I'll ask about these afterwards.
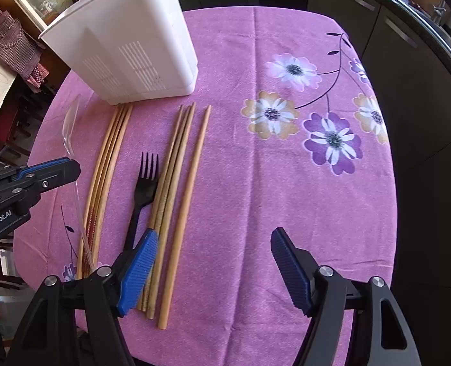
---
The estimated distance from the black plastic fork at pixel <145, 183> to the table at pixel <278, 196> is 5.3 in.
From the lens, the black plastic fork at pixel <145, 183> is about 7.8 in away.
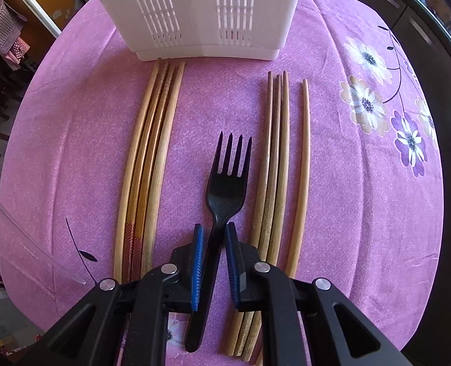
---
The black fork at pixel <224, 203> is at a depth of 5.1 in.
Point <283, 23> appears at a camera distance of 4.1 in.
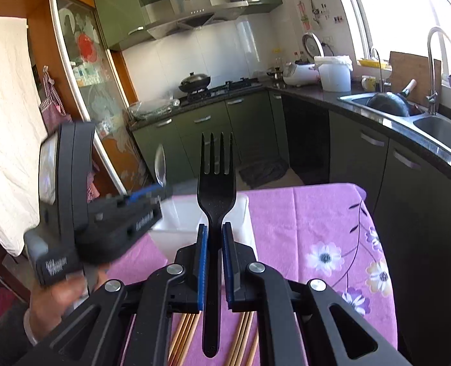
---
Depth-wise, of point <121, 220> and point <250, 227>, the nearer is point <121, 220>.
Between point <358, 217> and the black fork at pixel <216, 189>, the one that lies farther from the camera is point <358, 217>.
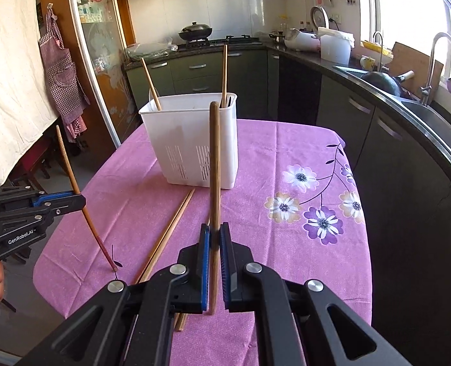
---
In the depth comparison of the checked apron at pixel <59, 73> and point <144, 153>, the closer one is point <144, 153>.
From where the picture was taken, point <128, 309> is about 2.4 in away.
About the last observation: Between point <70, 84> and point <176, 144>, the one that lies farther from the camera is point <70, 84>.
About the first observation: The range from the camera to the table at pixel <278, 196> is 7.1 in.
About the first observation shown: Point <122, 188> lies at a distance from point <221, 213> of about 4.6 in.
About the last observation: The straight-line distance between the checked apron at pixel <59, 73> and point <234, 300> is 57.4 in.
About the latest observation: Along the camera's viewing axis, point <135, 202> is 13.8 in out.
